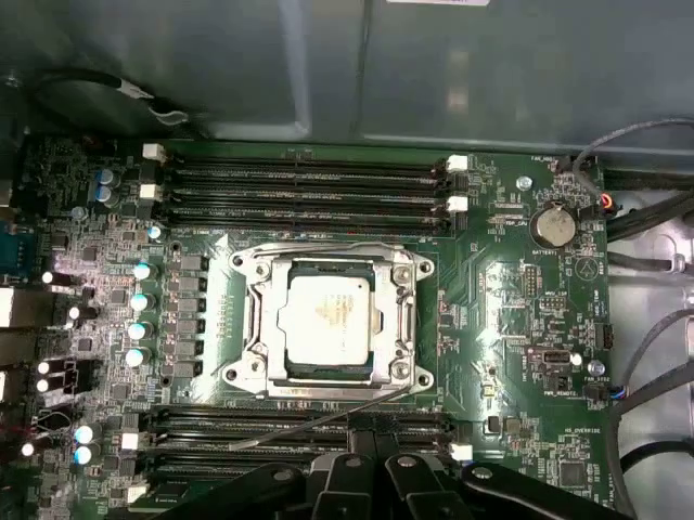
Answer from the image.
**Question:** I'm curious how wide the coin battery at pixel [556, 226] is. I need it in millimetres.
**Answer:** 22 mm

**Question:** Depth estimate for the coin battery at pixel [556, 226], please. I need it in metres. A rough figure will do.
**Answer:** 0.22 m

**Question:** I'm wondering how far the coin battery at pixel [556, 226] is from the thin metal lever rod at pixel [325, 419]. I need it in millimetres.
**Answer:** 150 mm

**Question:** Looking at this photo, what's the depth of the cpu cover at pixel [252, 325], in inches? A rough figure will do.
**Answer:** 8 in

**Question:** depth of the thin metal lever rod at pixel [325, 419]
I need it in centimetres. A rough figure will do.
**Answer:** 21 cm

